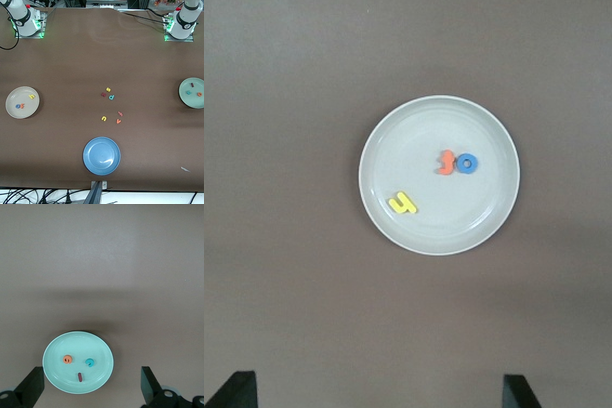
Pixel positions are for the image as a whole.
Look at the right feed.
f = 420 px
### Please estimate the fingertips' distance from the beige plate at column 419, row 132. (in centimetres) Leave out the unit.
40.3

